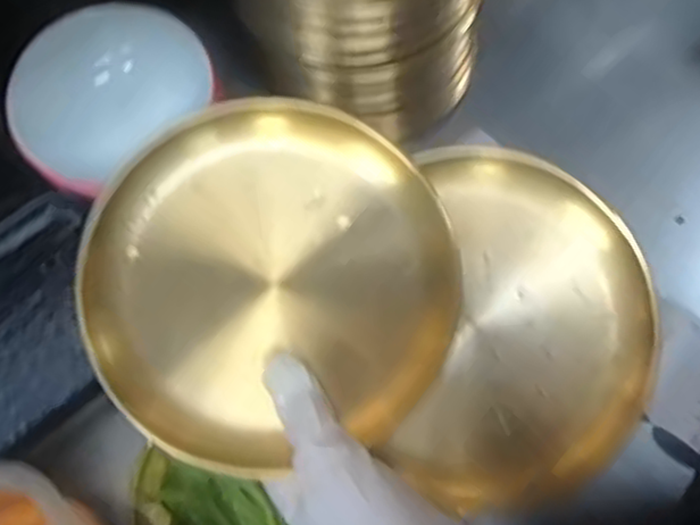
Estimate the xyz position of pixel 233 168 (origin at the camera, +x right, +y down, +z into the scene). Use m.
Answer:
(-0.054, -0.044, 0.362)

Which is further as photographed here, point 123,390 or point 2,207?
point 2,207

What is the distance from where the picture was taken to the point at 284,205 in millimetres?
363

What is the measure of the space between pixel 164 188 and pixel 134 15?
8.82 inches

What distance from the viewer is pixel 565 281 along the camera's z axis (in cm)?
36.7

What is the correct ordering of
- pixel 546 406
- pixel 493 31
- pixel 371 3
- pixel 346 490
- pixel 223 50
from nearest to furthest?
pixel 346 490 → pixel 546 406 → pixel 371 3 → pixel 223 50 → pixel 493 31

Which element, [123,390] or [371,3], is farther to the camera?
[371,3]

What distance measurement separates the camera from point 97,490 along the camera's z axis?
0.523 meters

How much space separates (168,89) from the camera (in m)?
0.549

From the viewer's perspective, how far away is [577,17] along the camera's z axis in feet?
2.074

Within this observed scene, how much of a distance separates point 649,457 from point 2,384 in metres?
0.427

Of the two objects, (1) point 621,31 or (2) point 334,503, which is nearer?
(2) point 334,503

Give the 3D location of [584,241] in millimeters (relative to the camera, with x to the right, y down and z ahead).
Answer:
(112, -10, 362)

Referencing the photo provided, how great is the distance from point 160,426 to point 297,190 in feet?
0.400

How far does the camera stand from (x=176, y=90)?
55.2 centimetres

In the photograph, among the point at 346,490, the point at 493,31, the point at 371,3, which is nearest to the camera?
the point at 346,490

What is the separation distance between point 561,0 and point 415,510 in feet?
1.572

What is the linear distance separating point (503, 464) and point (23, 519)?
0.287m

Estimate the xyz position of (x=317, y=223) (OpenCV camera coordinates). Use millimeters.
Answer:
(-15, -18, 362)

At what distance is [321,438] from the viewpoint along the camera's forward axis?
317 mm

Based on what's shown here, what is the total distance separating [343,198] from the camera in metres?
0.361

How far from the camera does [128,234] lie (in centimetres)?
35.3

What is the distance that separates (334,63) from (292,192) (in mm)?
162
